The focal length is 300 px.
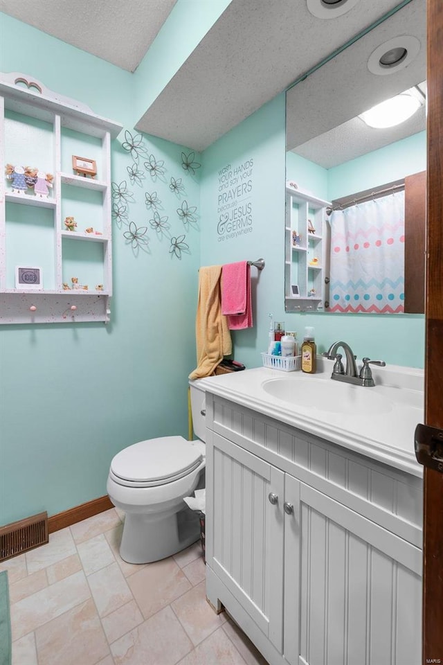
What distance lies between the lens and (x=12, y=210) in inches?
55.0

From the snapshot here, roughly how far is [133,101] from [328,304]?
1.60 meters

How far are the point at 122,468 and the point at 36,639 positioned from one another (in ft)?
1.96

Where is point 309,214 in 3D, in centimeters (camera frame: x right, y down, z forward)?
(39, -53, 132)

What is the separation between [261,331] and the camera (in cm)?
160

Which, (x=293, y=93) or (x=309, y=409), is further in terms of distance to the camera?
(x=293, y=93)

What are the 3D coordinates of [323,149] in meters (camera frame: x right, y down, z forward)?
(0.43, -0.77, 1.24)

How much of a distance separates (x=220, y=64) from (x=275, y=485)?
163cm

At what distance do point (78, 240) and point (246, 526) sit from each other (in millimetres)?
1535

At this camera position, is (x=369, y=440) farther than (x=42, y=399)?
No

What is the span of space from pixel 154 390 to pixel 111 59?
1.87 m

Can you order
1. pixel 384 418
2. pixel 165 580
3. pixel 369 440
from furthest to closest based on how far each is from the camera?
pixel 165 580, pixel 384 418, pixel 369 440

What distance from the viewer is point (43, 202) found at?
1.41 meters

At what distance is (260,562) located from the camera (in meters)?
0.92

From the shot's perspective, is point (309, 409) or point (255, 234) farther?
point (255, 234)

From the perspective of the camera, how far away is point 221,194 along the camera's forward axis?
5.93 feet

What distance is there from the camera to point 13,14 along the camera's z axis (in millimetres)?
1354

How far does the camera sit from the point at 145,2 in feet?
4.27

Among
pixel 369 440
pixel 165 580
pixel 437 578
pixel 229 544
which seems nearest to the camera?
pixel 437 578

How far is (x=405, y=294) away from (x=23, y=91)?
5.84 feet

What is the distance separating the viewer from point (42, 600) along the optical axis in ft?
3.94

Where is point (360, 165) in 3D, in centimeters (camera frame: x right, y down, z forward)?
(53, -64, 113)

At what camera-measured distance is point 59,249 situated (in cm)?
144
